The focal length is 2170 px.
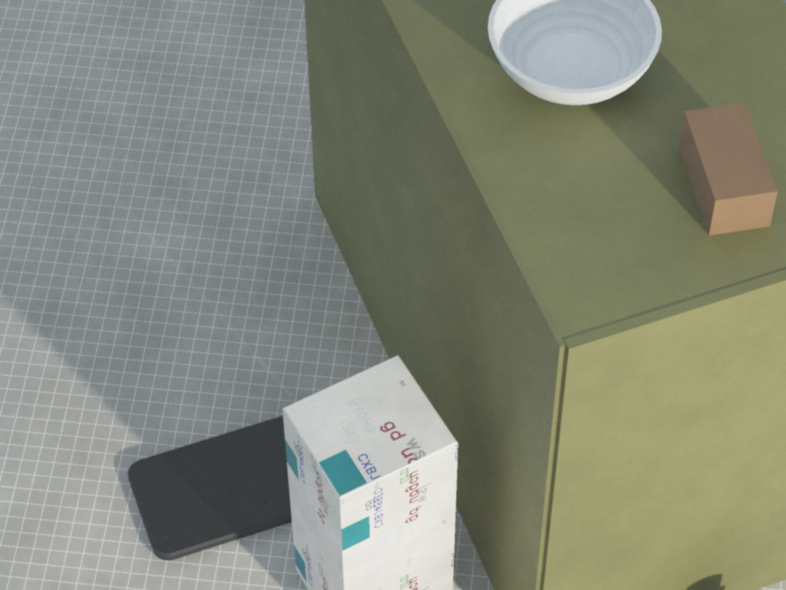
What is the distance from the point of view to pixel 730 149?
1104 mm

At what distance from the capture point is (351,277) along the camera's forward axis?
152.2 centimetres

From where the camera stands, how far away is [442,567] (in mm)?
1326

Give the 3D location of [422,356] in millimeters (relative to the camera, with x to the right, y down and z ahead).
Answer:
(19, 39, 1377)

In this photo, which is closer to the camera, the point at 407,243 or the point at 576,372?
the point at 576,372

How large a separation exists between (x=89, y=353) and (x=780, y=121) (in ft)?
1.795

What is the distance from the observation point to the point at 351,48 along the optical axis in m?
1.313

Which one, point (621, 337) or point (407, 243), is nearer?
point (621, 337)

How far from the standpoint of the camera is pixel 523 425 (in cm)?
118.2

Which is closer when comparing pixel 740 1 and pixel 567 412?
pixel 567 412

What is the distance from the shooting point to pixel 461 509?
139.9cm

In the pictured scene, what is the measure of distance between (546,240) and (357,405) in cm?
18.5

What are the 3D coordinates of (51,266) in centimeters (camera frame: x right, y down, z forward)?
(-24.0, -2.0, 152.9)

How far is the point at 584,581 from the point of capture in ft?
4.182

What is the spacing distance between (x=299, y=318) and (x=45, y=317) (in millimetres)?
176

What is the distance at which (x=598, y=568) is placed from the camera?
1268 millimetres

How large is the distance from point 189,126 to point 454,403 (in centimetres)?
38.5
